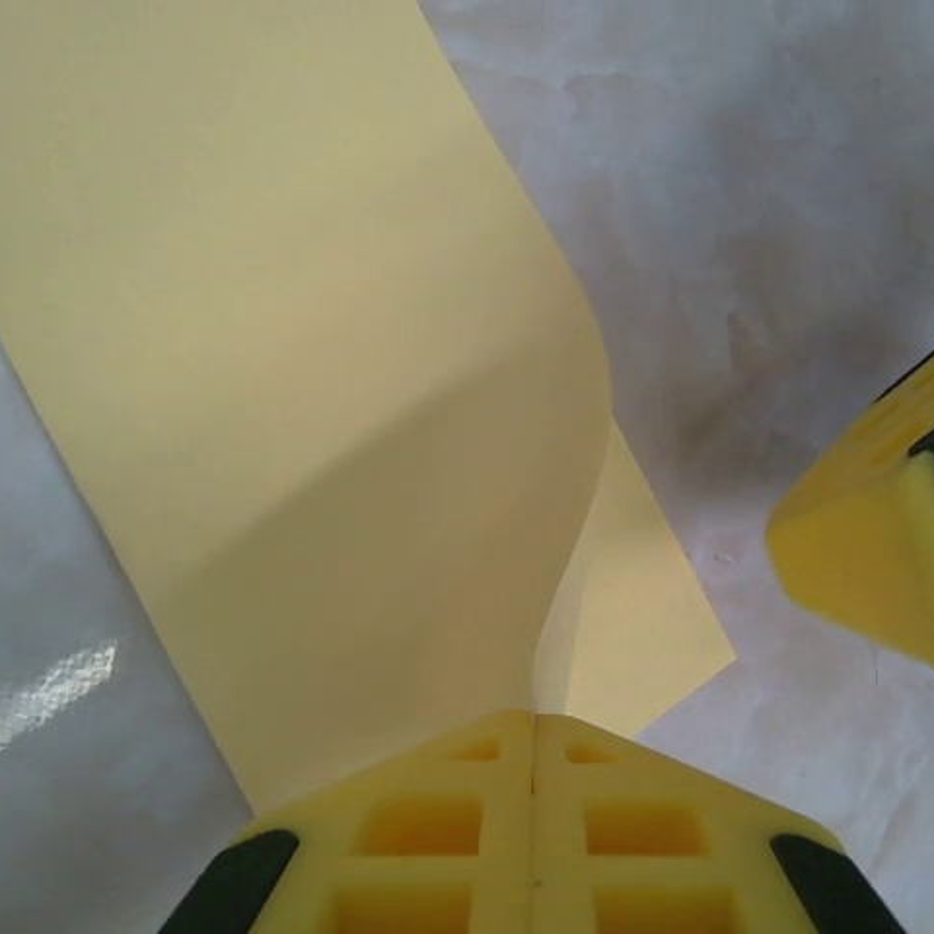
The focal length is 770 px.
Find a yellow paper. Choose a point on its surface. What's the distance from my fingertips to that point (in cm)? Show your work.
Where the fingertips would meet: pixel (534, 753), depth ≈ 9.4 cm
Yellow paper: pixel (283, 302), depth ≈ 14.1 cm
Ahead = object depth − fingertip depth = 14.1 − 9.4 = 4.7 cm
Right of the fingertips ≈ -4.6 cm
Down from the fingertips ≈ -6.6 cm
Straight-line distance = √(ahead² + right² + down²) = √(4.7² + (-4.6)² + (-6.6)²) = 9.3 cm
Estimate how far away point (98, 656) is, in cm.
12.2
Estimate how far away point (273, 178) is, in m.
0.14
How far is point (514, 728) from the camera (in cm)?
8.4
